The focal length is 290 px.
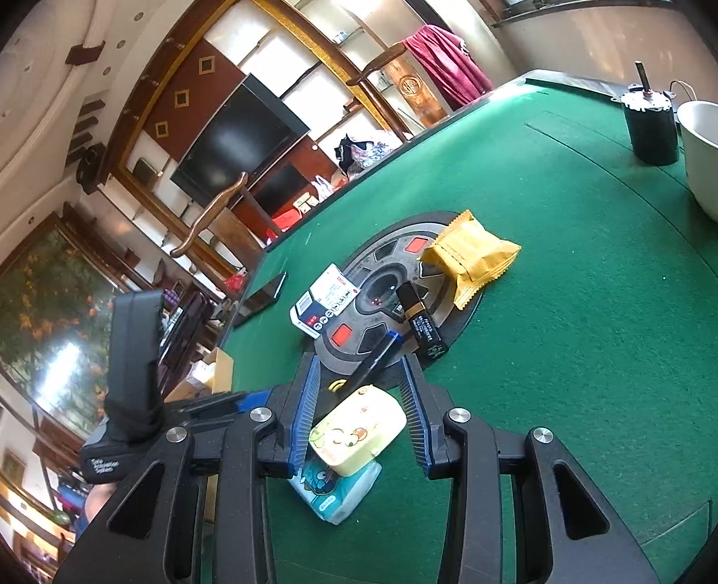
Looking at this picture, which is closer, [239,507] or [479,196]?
[239,507]

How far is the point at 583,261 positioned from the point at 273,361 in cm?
35.7

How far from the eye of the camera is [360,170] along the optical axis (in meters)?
1.80

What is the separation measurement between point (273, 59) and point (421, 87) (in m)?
1.42

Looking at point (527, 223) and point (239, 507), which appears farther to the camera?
point (527, 223)

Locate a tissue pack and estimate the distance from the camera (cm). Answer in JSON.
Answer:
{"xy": [338, 493], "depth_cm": 14.8}

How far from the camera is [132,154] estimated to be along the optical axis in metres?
1.98

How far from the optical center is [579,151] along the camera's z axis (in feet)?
0.68

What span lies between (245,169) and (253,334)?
2078 millimetres

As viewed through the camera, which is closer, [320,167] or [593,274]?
[593,274]

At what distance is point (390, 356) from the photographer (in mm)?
220

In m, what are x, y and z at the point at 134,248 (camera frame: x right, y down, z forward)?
(-2.796, -0.542, 2.725)

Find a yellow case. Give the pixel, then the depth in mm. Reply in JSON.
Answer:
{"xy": [356, 429], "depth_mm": 165}

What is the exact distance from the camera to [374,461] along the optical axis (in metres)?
0.16

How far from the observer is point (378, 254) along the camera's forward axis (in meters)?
0.35

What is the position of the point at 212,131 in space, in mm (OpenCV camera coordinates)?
(-1182, -1298, 1824)

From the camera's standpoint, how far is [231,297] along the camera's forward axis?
3.316 ft

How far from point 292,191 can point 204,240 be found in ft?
3.83

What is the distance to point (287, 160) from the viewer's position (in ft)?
6.95
